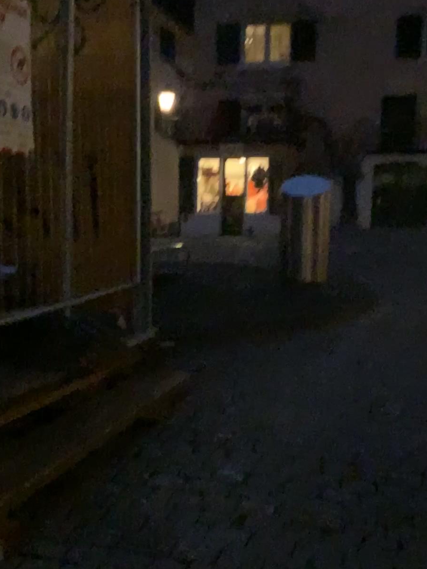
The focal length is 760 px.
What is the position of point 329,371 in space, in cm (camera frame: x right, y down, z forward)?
(74, 56, 482)

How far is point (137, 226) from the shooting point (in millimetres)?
4517

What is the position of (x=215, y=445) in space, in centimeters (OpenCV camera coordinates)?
(1, 77, 356)

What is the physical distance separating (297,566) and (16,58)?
215 cm

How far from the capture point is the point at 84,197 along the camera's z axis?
146 inches

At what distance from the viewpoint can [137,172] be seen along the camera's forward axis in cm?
441

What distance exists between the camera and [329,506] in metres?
2.97

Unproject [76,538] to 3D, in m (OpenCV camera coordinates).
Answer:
(-0.48, 0.89, 2.63)

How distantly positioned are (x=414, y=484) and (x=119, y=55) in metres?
2.65

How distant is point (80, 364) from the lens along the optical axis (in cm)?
344

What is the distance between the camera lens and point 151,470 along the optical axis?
3.25 metres

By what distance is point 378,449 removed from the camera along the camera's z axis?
11.8 ft

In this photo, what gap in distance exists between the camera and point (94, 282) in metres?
3.87

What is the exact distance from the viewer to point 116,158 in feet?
13.6
